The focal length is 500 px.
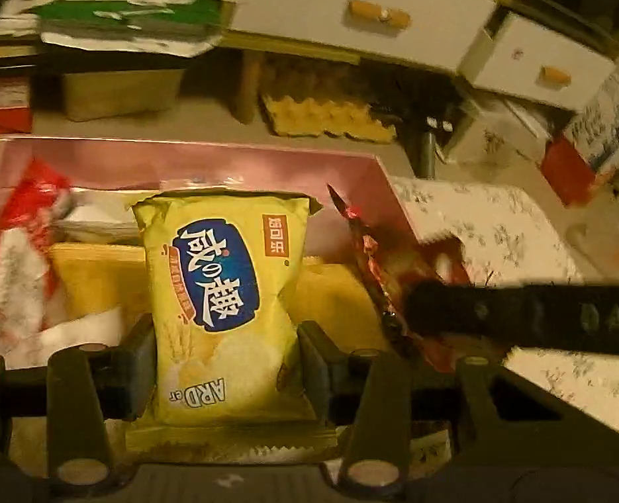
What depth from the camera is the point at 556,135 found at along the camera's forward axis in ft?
3.90

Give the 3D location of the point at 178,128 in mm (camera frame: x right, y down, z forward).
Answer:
(-223, -212, 809)

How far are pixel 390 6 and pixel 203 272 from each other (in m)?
0.71

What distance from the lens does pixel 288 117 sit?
899 mm

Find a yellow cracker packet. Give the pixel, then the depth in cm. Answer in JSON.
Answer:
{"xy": [224, 292], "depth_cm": 13.7}

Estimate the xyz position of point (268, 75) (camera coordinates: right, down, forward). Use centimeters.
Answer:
(-7.5, -34.6, 92.6)

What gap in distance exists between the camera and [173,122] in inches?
31.89

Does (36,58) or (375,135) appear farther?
(375,135)

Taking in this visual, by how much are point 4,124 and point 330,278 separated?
0.63m

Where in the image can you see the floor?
(139, 130)

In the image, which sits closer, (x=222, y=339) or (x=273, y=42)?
(x=222, y=339)

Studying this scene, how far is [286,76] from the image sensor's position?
3.110ft

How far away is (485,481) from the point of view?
0.06 meters

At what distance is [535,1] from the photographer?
77.3 centimetres

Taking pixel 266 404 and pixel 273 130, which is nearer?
pixel 266 404

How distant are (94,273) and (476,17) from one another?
81.5 cm

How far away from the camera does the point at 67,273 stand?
220mm

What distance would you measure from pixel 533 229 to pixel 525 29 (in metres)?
0.55

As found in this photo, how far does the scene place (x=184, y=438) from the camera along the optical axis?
130 mm
